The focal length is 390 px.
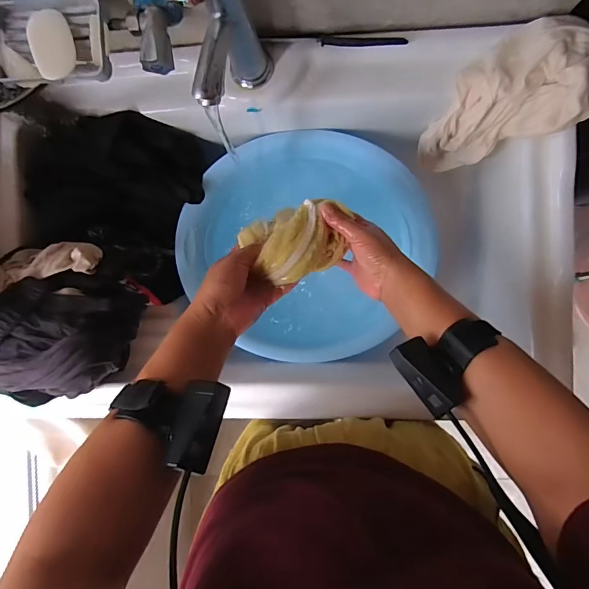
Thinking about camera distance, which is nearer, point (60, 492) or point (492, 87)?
point (60, 492)

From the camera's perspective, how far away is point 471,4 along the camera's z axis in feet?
1.45

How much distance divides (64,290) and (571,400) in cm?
56.7

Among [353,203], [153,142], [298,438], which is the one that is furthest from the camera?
[353,203]

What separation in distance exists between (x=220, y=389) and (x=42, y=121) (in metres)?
0.47

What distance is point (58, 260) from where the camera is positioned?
0.53m

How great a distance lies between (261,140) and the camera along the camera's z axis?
0.59m

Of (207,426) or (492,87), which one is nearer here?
(207,426)

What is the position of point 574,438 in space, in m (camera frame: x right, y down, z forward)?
(0.203, 0.103, 0.287)

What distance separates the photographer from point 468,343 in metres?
0.36

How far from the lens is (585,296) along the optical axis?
3.961 feet

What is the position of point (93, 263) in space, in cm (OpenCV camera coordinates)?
(-27.1, -4.3, 53.6)

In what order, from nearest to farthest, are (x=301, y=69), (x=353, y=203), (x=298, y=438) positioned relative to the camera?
1. (x=298, y=438)
2. (x=301, y=69)
3. (x=353, y=203)

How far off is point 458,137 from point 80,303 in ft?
1.83

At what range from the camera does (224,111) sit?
53.5cm

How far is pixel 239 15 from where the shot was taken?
38.3 centimetres

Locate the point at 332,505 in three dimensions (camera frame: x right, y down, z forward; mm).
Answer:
(29, 159, 307)

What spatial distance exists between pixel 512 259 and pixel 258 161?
40.1cm

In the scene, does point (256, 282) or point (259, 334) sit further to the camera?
point (259, 334)

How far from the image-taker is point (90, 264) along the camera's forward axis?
529 millimetres

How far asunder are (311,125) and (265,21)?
15.0 centimetres

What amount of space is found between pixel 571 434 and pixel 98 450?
0.35 m

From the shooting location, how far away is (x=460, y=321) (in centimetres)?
37.6
